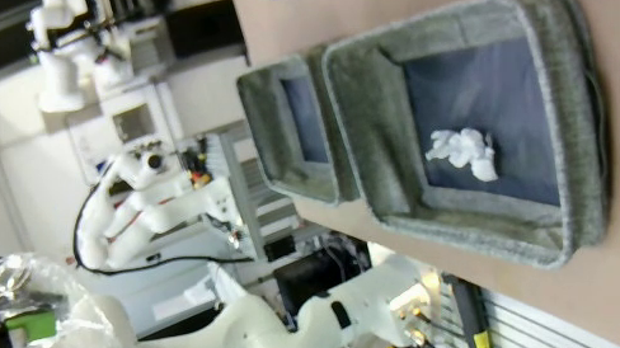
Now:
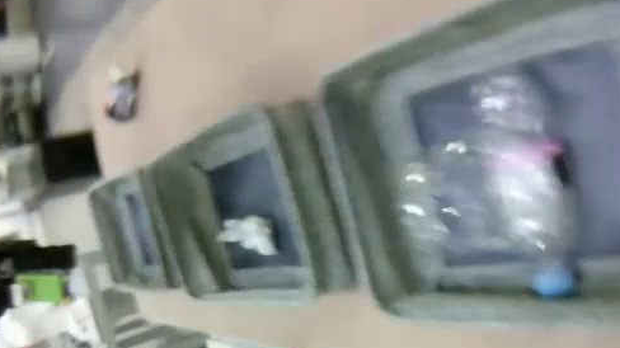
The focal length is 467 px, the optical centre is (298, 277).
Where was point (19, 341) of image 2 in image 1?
[155, 226]
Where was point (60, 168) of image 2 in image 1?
[189, 42]
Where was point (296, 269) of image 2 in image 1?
[525, 204]
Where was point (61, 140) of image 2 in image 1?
[187, 11]
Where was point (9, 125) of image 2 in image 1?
[127, 0]
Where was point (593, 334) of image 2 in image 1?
out of view
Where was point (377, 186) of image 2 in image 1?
out of view
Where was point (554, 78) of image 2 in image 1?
out of view
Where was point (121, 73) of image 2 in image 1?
out of view
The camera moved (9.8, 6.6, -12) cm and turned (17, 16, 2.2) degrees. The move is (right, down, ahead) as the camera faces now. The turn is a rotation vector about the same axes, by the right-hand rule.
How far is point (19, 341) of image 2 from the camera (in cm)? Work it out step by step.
In image 1: (155, 226)
Lens distortion: too large to triangulate
Estimated depth ~ 175.1 cm
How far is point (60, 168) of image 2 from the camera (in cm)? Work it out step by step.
In image 1: (189, 42)
Lens distortion: too large to triangulate
Estimated depth ~ 214.9 cm
